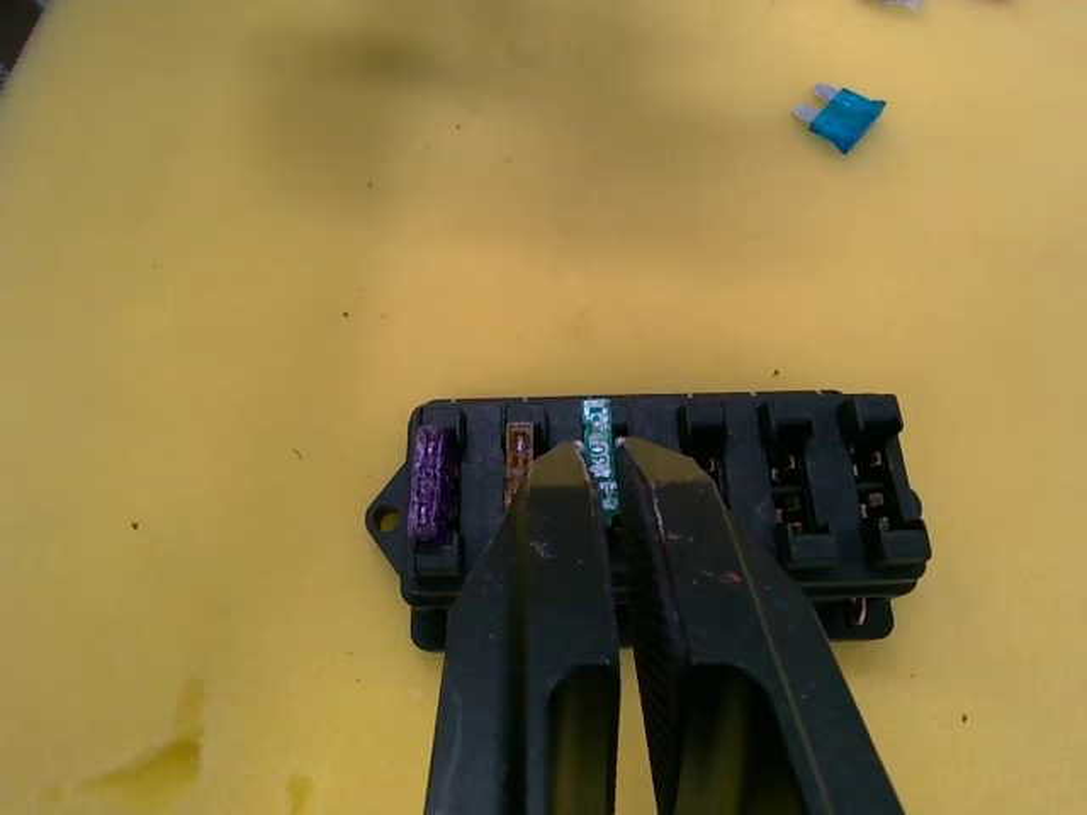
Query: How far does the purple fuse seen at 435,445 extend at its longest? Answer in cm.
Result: 2.1 centimeters.
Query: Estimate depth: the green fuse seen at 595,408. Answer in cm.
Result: 12.8 centimeters.
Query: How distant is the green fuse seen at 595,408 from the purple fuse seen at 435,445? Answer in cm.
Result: 3.1 centimeters.
